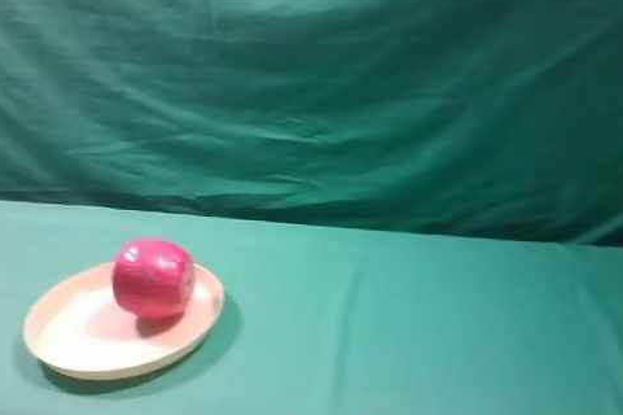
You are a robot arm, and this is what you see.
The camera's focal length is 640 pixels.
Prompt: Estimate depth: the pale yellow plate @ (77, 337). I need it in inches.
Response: 24.1 in.

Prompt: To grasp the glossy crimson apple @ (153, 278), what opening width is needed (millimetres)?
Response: It measures about 71 mm.

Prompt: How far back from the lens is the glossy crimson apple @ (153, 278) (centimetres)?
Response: Roughly 57.5 cm from the viewpoint.

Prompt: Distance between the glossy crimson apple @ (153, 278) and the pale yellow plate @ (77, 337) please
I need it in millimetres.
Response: Around 107 mm.

